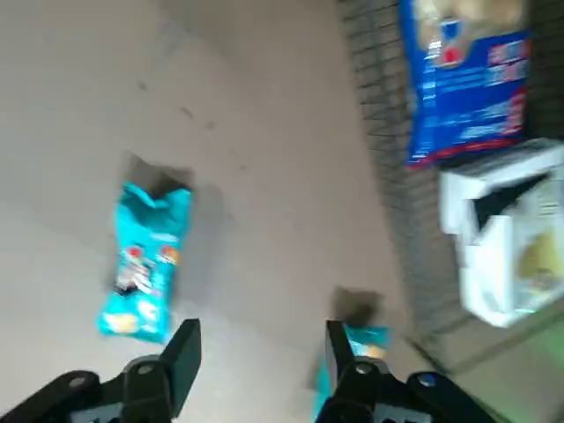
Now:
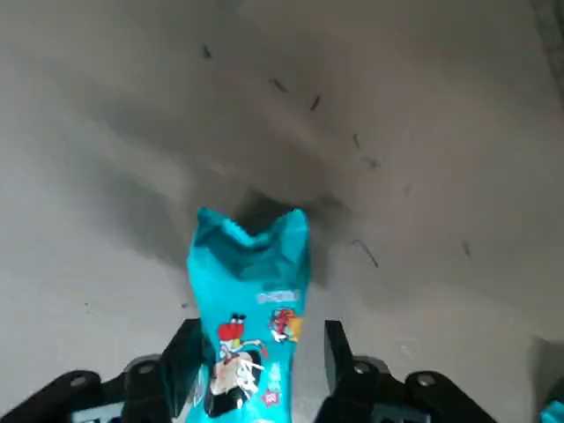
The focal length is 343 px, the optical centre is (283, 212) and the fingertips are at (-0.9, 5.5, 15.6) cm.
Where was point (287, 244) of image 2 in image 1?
[176, 209]
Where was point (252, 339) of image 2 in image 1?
[148, 259]
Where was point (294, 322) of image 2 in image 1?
[174, 253]
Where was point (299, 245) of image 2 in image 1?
[183, 211]
